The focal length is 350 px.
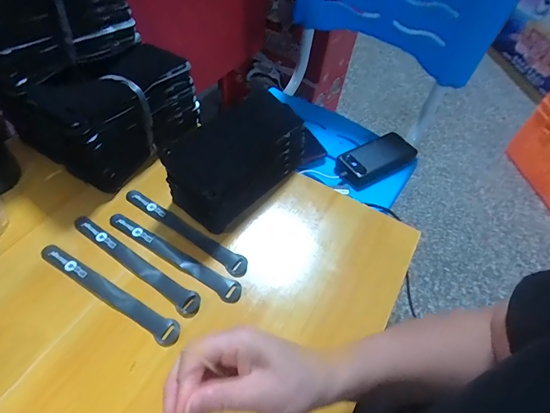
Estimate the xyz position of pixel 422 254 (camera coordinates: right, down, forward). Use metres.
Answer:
(0.507, 0.163, 1.211)

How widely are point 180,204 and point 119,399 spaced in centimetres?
24.0

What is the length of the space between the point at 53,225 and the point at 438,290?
1.06 meters

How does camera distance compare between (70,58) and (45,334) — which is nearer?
(45,334)

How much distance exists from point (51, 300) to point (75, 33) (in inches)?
14.32

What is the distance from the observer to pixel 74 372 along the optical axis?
13.93 inches

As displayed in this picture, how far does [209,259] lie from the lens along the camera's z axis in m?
0.45

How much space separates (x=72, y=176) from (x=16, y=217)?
90 mm

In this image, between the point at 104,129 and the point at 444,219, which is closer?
the point at 104,129

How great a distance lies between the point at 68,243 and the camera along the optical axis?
450 mm

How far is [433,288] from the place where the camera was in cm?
111.2

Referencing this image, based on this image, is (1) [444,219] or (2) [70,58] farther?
(1) [444,219]

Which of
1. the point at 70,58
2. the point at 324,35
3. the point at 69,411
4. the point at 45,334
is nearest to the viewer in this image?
the point at 69,411

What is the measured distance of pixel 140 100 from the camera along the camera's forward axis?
49.4 cm

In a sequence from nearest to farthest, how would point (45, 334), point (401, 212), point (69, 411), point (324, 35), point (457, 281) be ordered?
point (69, 411) < point (45, 334) < point (324, 35) < point (457, 281) < point (401, 212)

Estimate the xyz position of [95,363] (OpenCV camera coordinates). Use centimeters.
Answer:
(-18.5, 16.1, 36.2)

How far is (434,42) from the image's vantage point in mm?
941

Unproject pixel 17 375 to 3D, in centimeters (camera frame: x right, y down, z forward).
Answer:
(-25.5, 16.7, 34.8)

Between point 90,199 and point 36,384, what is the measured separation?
244 millimetres

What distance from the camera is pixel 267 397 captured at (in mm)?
235

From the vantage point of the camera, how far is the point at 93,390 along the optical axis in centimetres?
34.3

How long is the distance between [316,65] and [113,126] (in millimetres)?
830

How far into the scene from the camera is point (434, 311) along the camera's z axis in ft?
3.48
